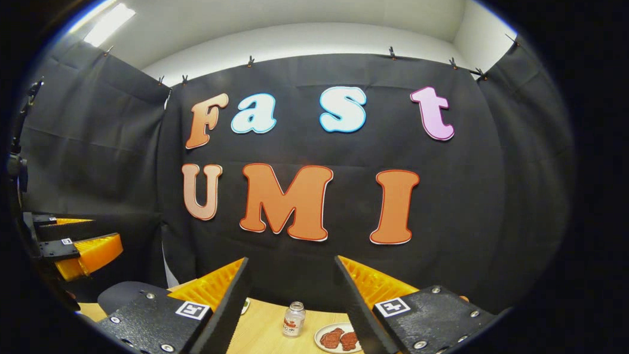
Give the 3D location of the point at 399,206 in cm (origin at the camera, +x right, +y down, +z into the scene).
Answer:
(31.1, 11.8, 64.1)

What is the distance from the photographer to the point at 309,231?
0.68m

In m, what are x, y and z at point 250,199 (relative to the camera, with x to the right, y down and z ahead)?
(-0.252, 0.103, 0.730)

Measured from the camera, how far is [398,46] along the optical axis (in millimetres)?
822

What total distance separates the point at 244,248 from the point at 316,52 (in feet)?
3.96

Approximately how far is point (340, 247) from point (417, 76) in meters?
0.90

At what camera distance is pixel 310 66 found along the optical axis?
2.560ft

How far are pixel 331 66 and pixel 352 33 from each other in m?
0.48

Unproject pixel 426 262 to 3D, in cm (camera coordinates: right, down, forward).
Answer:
(44.9, 37.1, 58.9)

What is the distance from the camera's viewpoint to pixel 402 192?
64.5 centimetres

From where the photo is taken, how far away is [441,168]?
0.63 m

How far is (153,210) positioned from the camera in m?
0.78

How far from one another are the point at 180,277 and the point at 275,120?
3.610 ft

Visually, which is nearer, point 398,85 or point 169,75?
point 398,85

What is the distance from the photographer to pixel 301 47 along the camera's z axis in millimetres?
912

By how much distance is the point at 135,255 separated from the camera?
2.103ft

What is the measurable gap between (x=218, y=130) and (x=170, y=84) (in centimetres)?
82.5

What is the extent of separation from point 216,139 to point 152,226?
703 millimetres

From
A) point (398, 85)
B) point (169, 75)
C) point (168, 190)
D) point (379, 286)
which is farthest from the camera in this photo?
point (169, 75)

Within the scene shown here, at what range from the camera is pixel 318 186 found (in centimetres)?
69.4

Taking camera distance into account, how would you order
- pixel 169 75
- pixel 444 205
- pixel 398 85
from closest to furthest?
pixel 444 205
pixel 398 85
pixel 169 75

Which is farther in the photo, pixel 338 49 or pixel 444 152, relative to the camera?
pixel 338 49

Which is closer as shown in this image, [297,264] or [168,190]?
[297,264]
